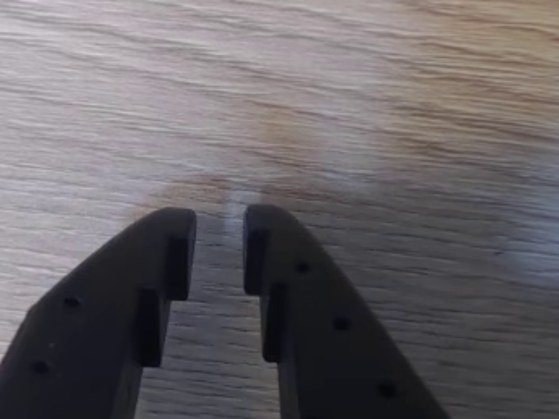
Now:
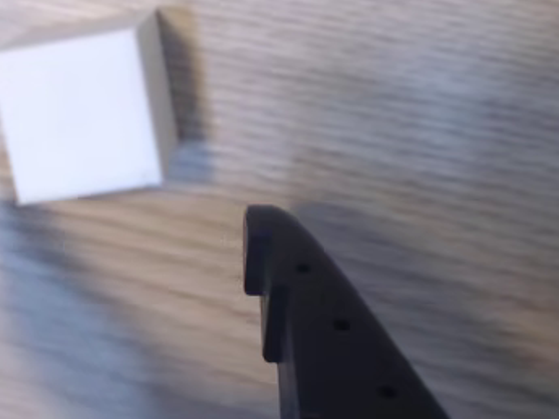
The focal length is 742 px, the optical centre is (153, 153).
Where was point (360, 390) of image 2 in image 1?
on the gripper
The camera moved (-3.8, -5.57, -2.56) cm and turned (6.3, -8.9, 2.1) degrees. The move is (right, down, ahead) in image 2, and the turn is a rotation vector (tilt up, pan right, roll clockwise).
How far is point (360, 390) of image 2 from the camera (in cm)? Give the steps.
Match in image 1: it moves with the camera, so can't triangulate
Depth by eye ~ 8.2 cm
